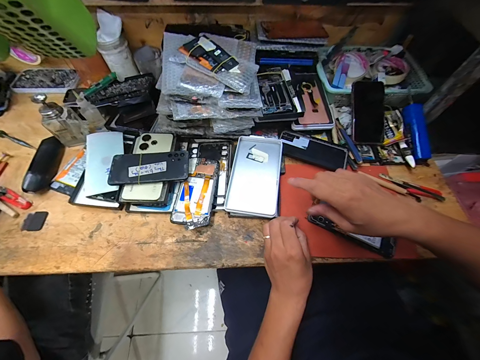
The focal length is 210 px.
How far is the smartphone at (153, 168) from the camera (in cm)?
43.7
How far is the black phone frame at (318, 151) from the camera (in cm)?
49.1
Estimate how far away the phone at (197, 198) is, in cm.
43.5
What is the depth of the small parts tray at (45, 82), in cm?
61.8
